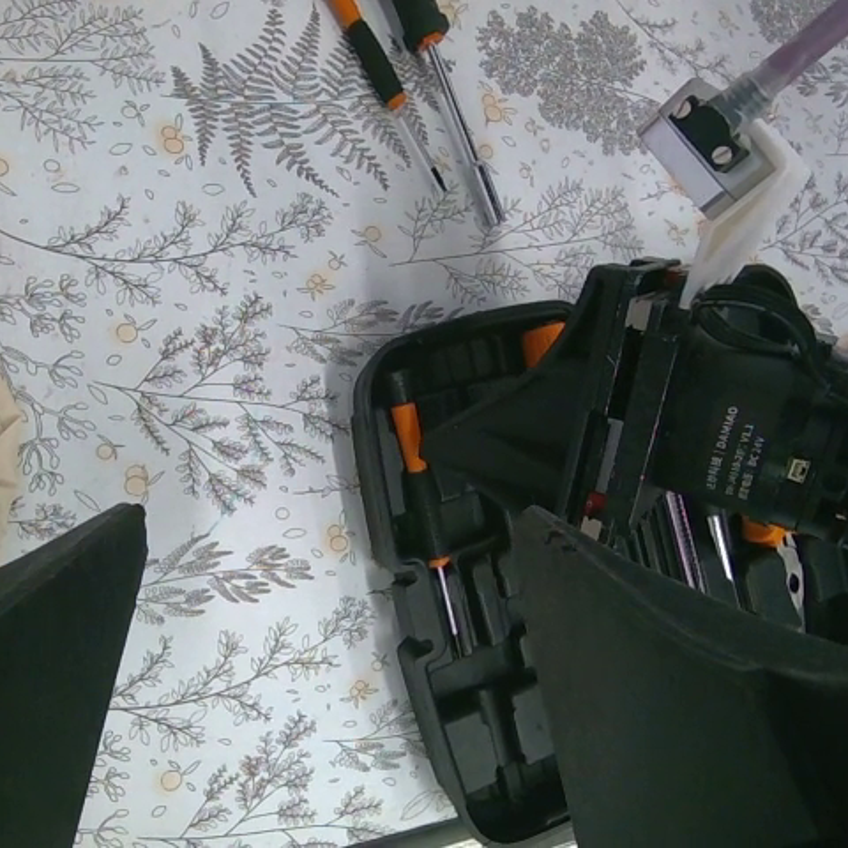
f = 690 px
Looking down from my wrist, is the small screwdriver seen at column 371, row 57 off to my left?
Answer: no
How close are the fingertips to the tool case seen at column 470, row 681, distance-wise?
Answer: 9.0 in
Find the distance between the small screwdriver seen at column 371, row 57 and the camera.
Answer: 13.8 in
